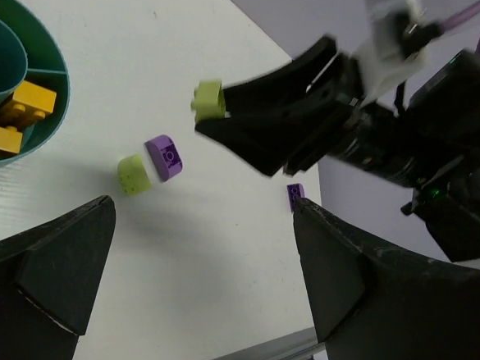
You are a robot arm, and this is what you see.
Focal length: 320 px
1. Is the lime green curved brick at (134, 179) farther than 67cm from the gripper's fingertips by straight-line distance? Yes or no?
no
2. If I jog the gripper right, will it be heading toward the purple lego at (161, 148)? Yes or no?
no
3. Does a forward translation of 50cm carry the gripper's fingertips past the point level with the purple lego at (161, 148)? Yes or no?
yes
